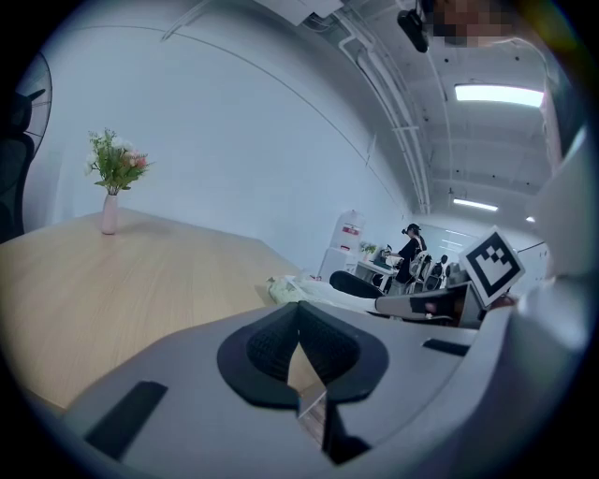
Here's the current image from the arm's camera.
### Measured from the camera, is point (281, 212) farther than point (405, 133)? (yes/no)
No.

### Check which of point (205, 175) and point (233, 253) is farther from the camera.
Point (205, 175).

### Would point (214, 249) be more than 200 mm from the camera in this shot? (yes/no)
Yes.

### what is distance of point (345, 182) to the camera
Approx. 1566 mm.

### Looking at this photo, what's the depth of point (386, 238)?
Approx. 2688 mm.

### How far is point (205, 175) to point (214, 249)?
Approx. 556 mm.

